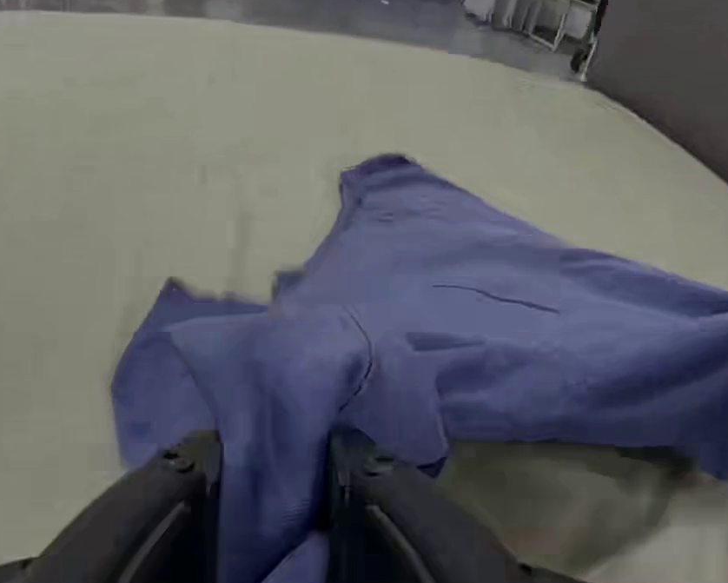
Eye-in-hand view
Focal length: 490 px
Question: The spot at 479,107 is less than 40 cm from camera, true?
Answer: No

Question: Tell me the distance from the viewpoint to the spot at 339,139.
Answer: 60.3 cm

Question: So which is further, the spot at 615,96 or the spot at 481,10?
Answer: The spot at 481,10

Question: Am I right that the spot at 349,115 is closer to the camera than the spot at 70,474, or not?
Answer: No

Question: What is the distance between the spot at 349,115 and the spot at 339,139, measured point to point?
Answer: 9.7 cm

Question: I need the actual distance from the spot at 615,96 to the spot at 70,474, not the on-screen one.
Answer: 153.5 cm

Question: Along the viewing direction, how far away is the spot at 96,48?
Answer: 71.3 cm

